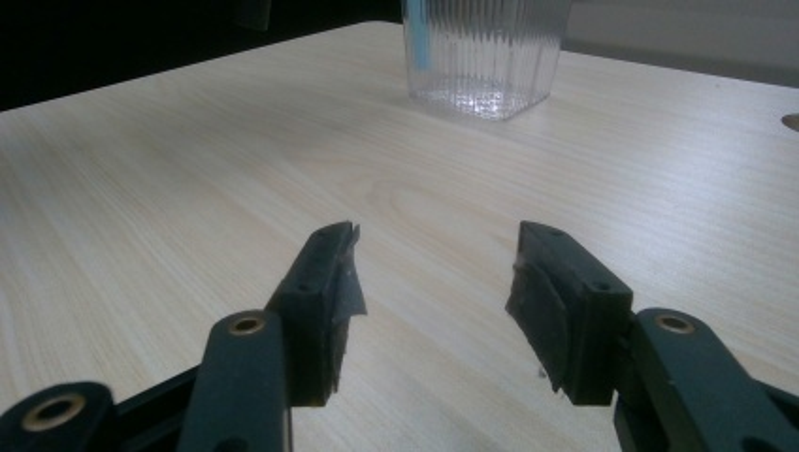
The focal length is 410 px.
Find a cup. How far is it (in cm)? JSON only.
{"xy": [481, 42], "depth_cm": 28.9}
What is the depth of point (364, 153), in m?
0.28
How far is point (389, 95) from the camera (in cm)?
36.7
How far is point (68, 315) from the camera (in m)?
0.17
